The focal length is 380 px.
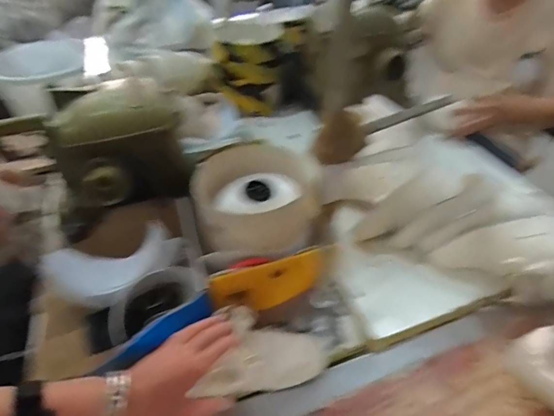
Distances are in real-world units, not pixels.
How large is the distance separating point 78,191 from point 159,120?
19.5 cm

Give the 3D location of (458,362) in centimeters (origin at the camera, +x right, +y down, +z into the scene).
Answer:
(28.8, 24.5, 60.5)

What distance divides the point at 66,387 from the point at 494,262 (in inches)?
25.53

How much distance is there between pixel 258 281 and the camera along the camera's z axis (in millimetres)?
629

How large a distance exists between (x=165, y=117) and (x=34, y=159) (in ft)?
0.905

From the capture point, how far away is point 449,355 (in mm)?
611

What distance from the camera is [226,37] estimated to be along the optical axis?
1.211 meters

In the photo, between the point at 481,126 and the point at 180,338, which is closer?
the point at 180,338

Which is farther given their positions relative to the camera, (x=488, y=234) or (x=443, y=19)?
(x=443, y=19)

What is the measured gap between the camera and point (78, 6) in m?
1.833

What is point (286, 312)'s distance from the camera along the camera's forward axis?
2.176 ft

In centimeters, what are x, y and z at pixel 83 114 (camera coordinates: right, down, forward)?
(-34.5, -16.6, 68.1)

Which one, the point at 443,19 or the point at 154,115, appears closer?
the point at 154,115

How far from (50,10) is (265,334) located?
2451 mm

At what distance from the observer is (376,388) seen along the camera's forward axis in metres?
0.579

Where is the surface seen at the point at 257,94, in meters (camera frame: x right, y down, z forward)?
(-0.058, -0.336, 1.131)

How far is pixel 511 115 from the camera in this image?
103.6 cm

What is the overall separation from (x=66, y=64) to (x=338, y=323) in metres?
1.845

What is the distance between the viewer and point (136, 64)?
1126mm

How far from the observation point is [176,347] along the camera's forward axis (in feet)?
1.417

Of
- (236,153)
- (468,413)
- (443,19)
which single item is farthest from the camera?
(443,19)

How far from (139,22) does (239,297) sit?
127.6cm

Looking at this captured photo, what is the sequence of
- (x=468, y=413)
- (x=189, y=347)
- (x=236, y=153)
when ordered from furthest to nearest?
1. (x=236, y=153)
2. (x=468, y=413)
3. (x=189, y=347)
